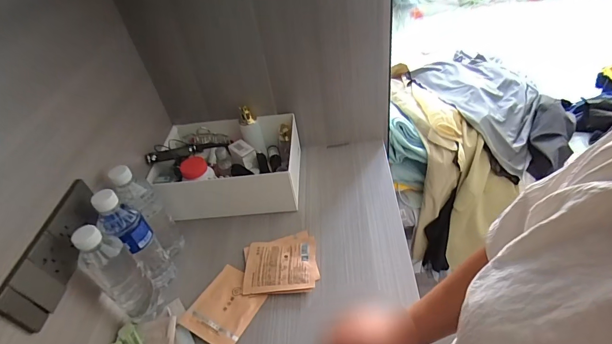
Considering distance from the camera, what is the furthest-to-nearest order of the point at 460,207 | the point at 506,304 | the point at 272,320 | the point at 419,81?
the point at 419,81 > the point at 460,207 > the point at 272,320 > the point at 506,304

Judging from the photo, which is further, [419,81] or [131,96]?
[419,81]

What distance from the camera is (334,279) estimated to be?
62.2 centimetres

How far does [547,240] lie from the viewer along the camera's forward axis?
0.241 metres

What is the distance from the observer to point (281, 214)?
0.746 meters

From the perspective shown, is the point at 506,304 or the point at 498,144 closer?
the point at 506,304

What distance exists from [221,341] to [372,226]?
342 mm

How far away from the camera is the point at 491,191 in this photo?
3.103 ft

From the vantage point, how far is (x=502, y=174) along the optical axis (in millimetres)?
956

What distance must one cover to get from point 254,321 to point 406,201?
60.6 cm

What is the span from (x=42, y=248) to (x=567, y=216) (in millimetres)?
565

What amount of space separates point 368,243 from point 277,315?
8.52 inches

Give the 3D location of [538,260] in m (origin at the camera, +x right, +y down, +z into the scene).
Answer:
(0.162, 0.061, 0.238)

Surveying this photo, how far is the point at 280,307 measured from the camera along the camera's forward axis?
0.592 m

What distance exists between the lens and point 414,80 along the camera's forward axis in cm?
114.2

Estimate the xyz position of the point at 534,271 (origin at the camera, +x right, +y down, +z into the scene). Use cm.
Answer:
(15.7, 6.8, 23.5)

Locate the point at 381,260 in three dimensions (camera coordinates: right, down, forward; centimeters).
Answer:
(14.2, 16.4, 64.7)

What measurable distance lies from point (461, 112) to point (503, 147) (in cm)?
15.8

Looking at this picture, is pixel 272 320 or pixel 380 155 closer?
pixel 272 320

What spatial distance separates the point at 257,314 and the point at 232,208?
233 mm

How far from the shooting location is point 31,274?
17.38 inches

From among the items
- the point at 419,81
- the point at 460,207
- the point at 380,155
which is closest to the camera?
the point at 380,155

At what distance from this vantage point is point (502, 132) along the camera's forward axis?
1.023m
